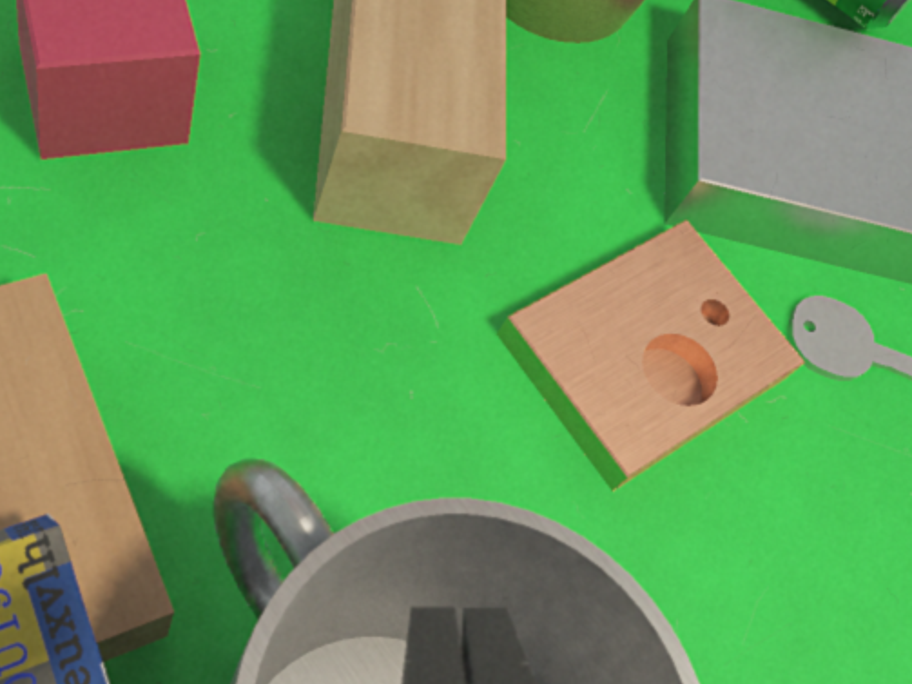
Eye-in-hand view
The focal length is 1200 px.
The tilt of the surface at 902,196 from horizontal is 0 deg.
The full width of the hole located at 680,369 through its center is 0.02 m.
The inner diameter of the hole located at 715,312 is 0.01 m.
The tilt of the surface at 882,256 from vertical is 0 deg.
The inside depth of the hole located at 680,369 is 0.01 m.
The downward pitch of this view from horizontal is 59 deg.
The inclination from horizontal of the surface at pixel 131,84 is 90 deg.
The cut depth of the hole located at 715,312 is 0.01 m.
